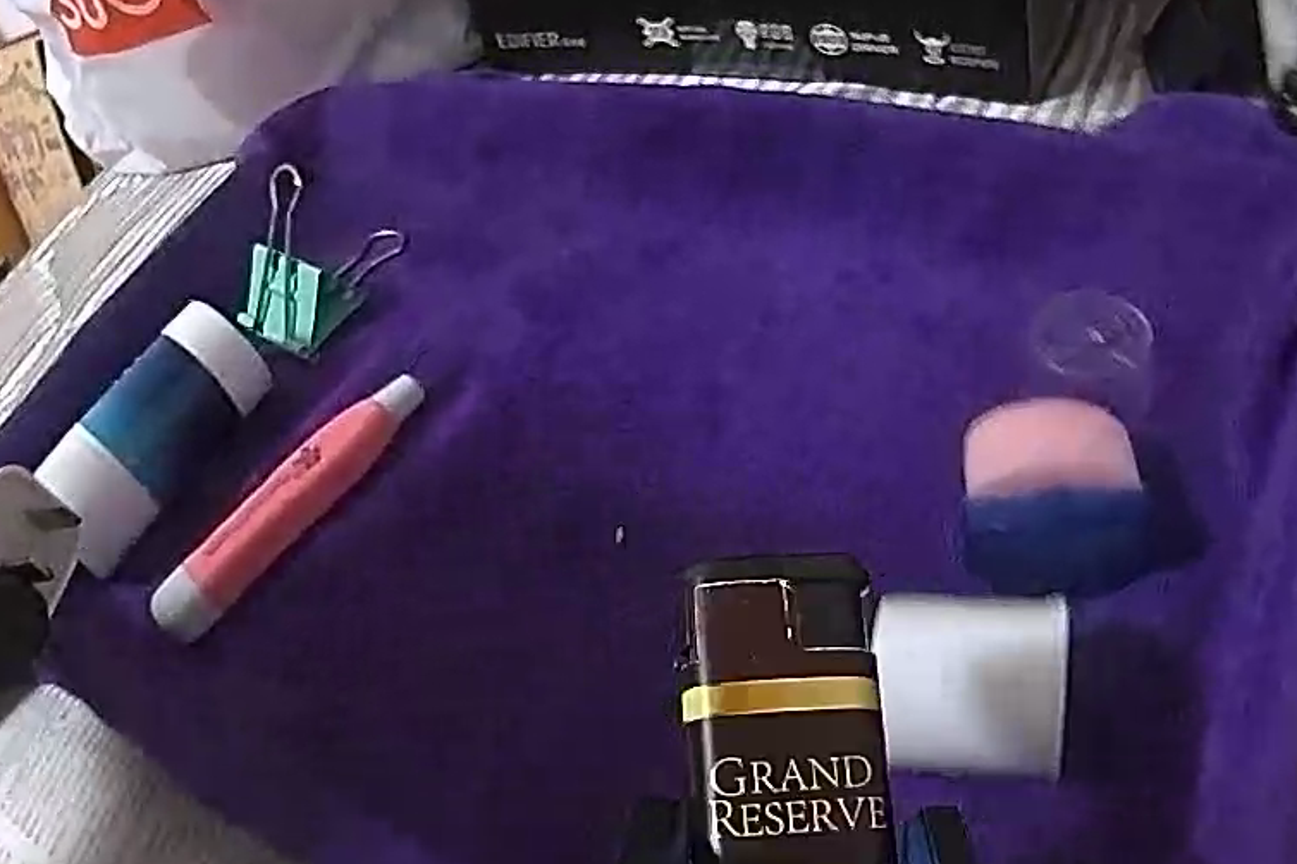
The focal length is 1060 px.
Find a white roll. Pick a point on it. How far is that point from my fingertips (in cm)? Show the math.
Where the fingertips would meet: pixel (807, 854), depth ≈ 12.9 cm
White roll: pixel (971, 670), depth ≈ 16.5 cm
Ahead = object depth - fingertip depth = 16.5 - 12.9 = 3.6 cm
Right of the fingertips ≈ 2.6 cm
Down from the fingertips ≈ -2.0 cm
Total distance = sqrt(ahead^2 + right^2 + down^2) = sqrt(3.6^2 + 2.6^2 + (-2.0)^2) = 4.9 cm
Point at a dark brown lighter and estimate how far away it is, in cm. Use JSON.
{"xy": [780, 694], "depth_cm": 11.9}
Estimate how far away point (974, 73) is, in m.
0.30
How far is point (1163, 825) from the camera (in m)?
0.17
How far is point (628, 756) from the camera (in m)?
0.20
